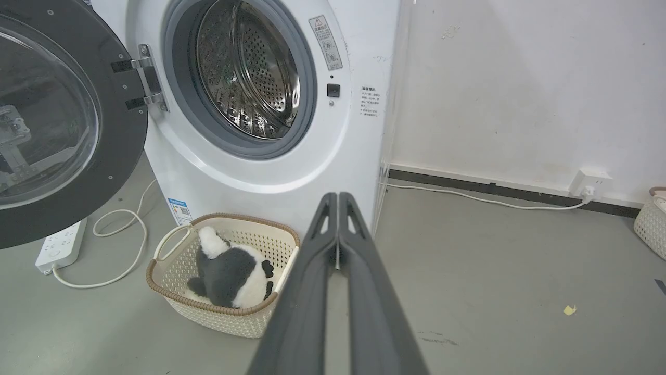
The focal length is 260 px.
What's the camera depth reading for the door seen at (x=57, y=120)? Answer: 0.432 meters.
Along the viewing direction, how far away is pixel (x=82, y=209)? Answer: 0.501 meters.
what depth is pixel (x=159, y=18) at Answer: 0.472 meters.
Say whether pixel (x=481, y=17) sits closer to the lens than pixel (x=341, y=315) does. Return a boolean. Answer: False
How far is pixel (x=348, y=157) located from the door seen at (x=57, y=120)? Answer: 0.526 meters.
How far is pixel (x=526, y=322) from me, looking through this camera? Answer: 0.579 meters.
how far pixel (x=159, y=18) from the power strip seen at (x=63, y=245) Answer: 0.748 meters.
